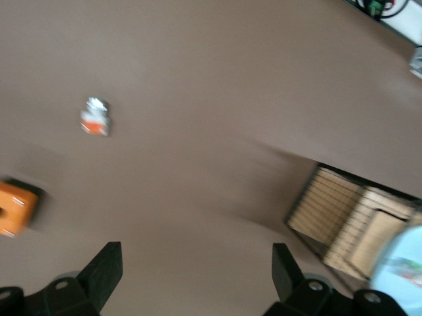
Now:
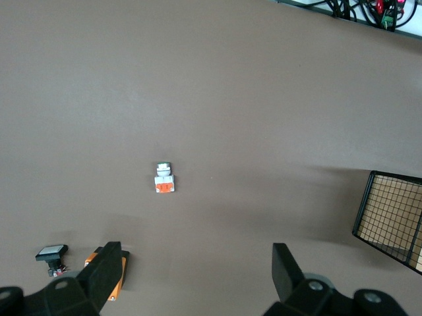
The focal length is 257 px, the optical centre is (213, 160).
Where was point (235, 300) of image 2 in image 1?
[150, 262]
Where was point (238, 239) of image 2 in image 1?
[165, 202]
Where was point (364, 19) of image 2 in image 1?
[354, 0]
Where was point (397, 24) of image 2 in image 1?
[384, 14]
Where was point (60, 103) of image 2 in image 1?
out of view
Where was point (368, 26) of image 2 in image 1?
[356, 8]
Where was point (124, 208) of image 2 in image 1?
[46, 140]
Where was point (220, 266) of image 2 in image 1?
[141, 225]
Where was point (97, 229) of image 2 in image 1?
[10, 157]
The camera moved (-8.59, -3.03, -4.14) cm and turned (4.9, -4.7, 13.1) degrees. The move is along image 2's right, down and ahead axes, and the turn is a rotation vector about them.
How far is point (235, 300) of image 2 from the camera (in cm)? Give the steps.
In image 1: (150, 262)
Lens distortion: small
Corrected for the turn = (150, 262) rotated by (-4.9, 4.7, -13.1) degrees = (197, 296)
Parallax in x = 197 - 235 = -38 px
Pixels from centre = 197 - 213 = -16 px
Depth = (focal length * move right - pixels from centre * move ahead) / parallax = (257 * (-8.59) - (-16) * (-4.14)) / (-38) = (-2207.63 - 66.24) / (-38) = -2273.87 / (-38) = 59.8 cm
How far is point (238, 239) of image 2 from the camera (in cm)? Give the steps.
In image 1: (165, 202)
Lens distortion: small
Corrected for the turn = (165, 202) rotated by (-4.9, 4.7, -13.1) degrees = (199, 232)
Parallax in x = 199 - 238 = -39 px
Pixels from centre = 199 - 213 = -14 px
Depth = (focal length * move right - pixels from centre * move ahead) / parallax = (257 * (-8.59) - (-14) * (-4.14)) / (-39) = (-2207.63 - 57.96) / (-39) = -2265.59 / (-39) = 58.1 cm
